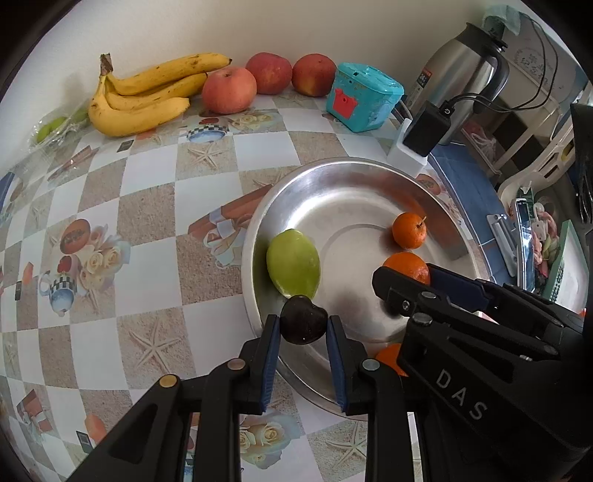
How do the small dark fruit and the orange at (x=408, y=228) compare, which is closer to the camera?
the small dark fruit
What would you say the width of the small dark fruit is?
2.6 cm
In this picture, how far from the camera is the round silver metal dish?
21.8 cm
